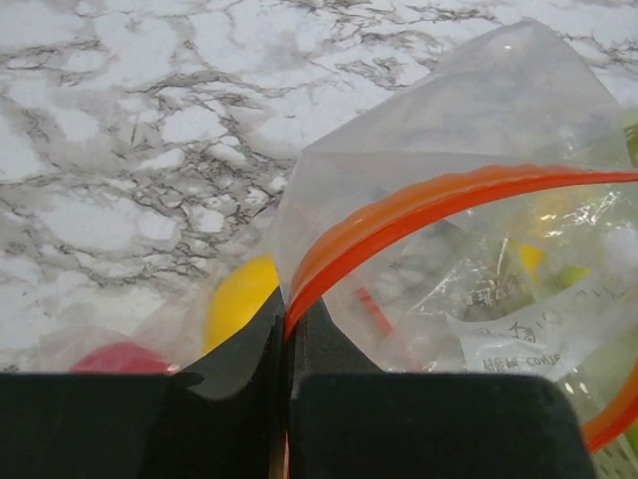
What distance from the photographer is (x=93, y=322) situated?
0.348 m

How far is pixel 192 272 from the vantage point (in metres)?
0.370

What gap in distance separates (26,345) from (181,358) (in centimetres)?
11.6

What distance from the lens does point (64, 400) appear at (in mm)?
32

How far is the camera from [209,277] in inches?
14.55

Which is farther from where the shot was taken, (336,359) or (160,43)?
(160,43)

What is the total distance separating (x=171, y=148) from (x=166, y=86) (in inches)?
2.68

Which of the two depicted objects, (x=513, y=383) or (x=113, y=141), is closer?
(x=513, y=383)

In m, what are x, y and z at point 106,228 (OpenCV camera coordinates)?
(-0.176, -0.009, 0.374)

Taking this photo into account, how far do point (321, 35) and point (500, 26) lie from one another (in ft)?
0.669

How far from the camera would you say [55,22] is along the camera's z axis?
44.1 centimetres

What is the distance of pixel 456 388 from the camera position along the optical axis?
0.033 m

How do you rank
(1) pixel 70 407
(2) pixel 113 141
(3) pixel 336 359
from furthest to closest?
1. (2) pixel 113 141
2. (3) pixel 336 359
3. (1) pixel 70 407

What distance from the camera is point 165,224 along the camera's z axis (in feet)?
1.250

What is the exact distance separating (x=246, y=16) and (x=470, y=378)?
1.661 feet

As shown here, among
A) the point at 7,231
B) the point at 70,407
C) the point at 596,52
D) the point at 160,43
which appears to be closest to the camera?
the point at 70,407

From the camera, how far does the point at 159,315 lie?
0.355 meters

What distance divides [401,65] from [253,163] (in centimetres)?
19.0

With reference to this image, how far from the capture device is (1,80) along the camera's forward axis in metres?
0.412

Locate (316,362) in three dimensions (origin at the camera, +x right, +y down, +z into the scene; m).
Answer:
(0.000, 0.022, 0.083)

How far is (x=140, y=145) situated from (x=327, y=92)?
0.183 metres

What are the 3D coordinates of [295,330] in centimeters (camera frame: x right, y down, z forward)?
(-0.5, 2.0, 10.3)

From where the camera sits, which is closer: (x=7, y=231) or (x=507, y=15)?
(x=7, y=231)
